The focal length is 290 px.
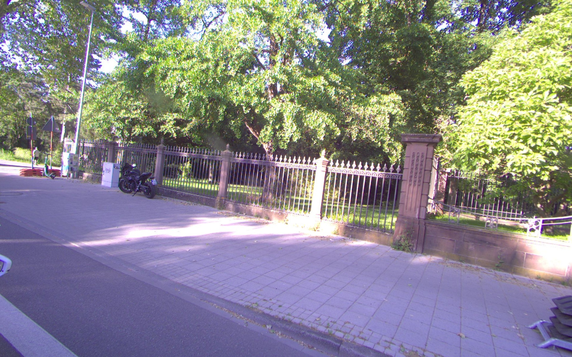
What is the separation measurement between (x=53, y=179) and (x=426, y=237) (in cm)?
1621

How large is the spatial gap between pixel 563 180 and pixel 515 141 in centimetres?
349

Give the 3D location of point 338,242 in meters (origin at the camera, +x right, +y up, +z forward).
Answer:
(1.24, -1.32, 7.13)

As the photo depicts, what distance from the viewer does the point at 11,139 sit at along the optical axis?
79.5m

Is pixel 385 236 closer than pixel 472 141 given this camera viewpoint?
No

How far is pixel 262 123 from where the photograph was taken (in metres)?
11.2

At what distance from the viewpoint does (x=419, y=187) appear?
6.96m

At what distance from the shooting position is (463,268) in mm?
5997

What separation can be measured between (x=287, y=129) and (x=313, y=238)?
145 inches

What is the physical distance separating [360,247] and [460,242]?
217 centimetres

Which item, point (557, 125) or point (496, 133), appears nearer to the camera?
point (557, 125)

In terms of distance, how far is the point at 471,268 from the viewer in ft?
20.0

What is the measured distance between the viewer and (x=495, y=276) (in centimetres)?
566

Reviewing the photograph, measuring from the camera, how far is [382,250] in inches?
271

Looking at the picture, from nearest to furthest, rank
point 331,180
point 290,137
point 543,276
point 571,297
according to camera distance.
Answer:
point 571,297
point 543,276
point 331,180
point 290,137

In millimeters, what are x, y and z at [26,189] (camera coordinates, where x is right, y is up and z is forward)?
(-9420, -95, 10610)

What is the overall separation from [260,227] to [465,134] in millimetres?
5337

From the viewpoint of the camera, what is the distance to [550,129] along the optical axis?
184 inches

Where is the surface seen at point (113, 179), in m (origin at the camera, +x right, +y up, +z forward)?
(-7.72, 0.30, 13.05)

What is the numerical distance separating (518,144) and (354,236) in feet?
13.3

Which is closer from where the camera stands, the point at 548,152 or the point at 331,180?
the point at 548,152

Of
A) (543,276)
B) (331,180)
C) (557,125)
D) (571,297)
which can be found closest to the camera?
(557,125)

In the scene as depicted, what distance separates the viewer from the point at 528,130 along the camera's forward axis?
16.1 ft
